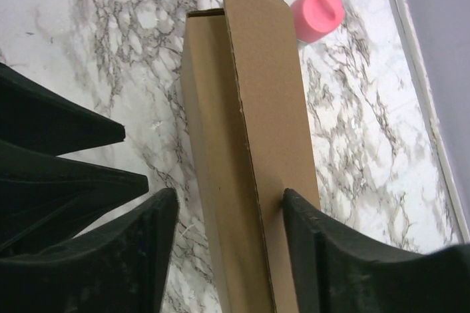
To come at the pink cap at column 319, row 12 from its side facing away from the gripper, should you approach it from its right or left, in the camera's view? right
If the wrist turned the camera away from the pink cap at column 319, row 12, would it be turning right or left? left
